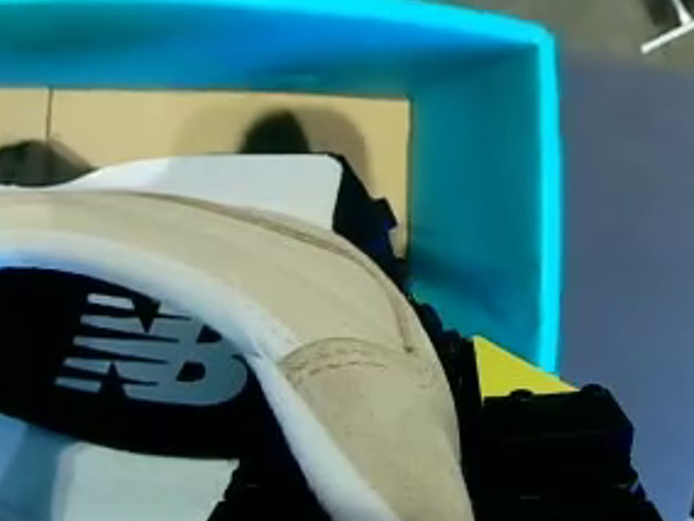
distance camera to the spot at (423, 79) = 23.3 cm
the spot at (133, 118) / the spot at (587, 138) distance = 30.2 cm
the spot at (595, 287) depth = 34.9 cm
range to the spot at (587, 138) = 33.4 cm
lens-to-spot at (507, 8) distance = 109.4 cm
